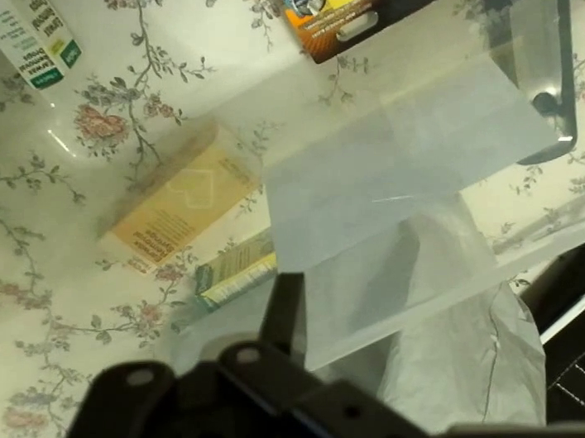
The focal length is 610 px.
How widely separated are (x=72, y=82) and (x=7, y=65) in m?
0.042

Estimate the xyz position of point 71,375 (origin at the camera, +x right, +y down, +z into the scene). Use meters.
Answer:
(-0.208, 0.150, 0.605)

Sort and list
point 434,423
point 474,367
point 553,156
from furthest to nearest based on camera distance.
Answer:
point 553,156 > point 474,367 > point 434,423

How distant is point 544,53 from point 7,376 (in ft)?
1.814

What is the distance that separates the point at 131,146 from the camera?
1.611 ft

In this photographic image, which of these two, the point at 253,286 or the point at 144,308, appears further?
the point at 144,308

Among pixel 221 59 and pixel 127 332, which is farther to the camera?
pixel 127 332

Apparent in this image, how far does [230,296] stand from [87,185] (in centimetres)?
14.4

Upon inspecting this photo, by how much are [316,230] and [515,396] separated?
197mm

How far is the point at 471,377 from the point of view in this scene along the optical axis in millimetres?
381

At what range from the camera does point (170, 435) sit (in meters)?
0.111

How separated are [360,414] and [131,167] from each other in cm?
43.6

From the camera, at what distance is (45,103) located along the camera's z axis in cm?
46.7

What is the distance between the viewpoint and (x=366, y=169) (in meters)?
0.330

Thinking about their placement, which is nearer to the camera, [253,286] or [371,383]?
[371,383]

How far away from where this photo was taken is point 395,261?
0.907 feet

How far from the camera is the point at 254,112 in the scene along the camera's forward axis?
0.473 m

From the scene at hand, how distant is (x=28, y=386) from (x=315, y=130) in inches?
14.68

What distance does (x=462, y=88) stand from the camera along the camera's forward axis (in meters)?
0.334

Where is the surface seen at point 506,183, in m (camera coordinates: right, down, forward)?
(0.188, -0.031, 0.517)

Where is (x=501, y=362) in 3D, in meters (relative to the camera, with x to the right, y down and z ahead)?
(0.145, 0.099, 0.406)

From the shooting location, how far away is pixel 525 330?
46.1cm

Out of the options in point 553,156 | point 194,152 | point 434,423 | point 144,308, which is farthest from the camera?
point 144,308
